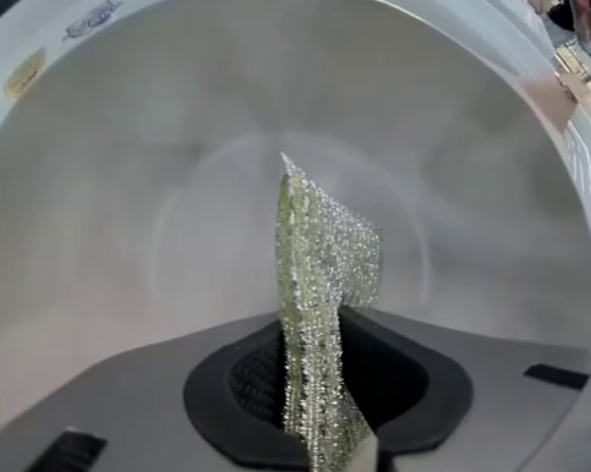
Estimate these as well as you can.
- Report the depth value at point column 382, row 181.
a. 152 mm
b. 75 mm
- a
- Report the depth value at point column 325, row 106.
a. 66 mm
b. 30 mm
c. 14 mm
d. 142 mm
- d
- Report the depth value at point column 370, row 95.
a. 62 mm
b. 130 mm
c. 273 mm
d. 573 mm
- b
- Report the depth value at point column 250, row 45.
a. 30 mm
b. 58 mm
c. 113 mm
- c
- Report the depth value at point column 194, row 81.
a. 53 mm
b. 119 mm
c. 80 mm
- b
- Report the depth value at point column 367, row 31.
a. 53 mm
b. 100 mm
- b
